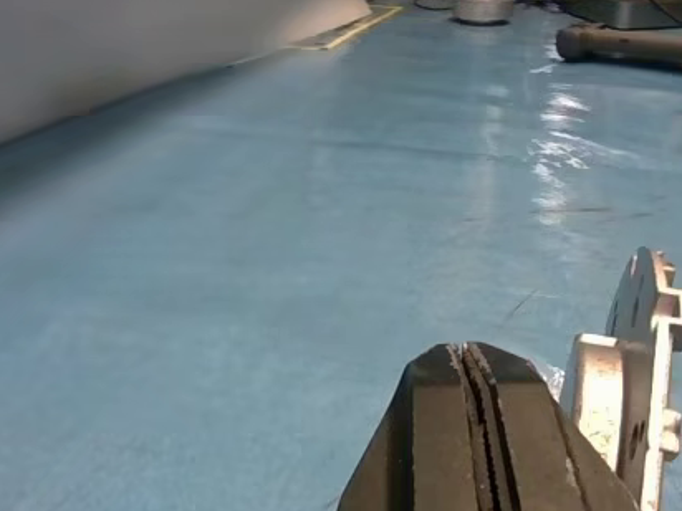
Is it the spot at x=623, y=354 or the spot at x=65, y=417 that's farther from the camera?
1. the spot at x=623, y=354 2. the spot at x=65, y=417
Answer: 2.
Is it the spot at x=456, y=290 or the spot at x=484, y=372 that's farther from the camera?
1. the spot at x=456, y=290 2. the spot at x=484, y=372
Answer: 1.
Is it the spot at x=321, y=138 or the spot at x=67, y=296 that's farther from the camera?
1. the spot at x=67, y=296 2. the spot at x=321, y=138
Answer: 2.
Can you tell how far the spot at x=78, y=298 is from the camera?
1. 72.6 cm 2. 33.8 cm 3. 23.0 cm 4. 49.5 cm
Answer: 2.
